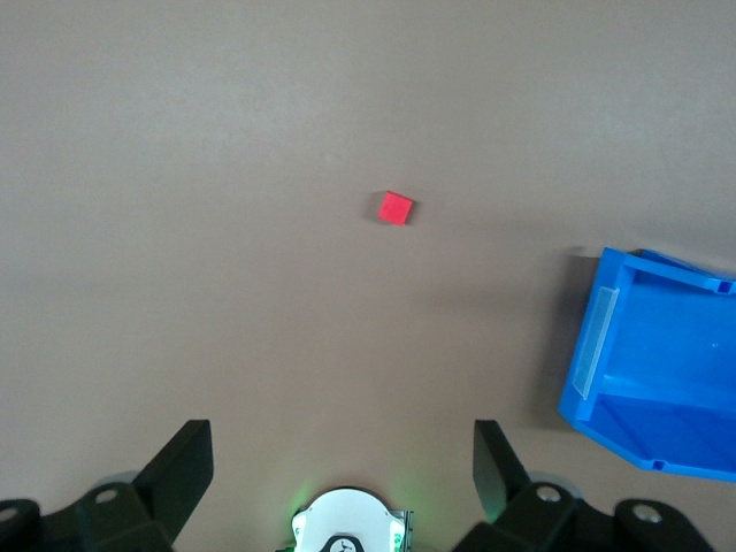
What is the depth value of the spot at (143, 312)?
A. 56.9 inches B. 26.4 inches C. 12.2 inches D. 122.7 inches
B
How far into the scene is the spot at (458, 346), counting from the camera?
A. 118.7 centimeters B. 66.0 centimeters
B
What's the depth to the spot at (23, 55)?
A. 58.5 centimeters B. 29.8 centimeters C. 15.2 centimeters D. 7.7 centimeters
A
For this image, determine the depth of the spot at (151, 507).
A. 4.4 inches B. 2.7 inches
A
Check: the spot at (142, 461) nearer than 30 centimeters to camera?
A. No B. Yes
A
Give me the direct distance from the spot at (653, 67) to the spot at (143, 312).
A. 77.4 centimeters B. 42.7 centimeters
A
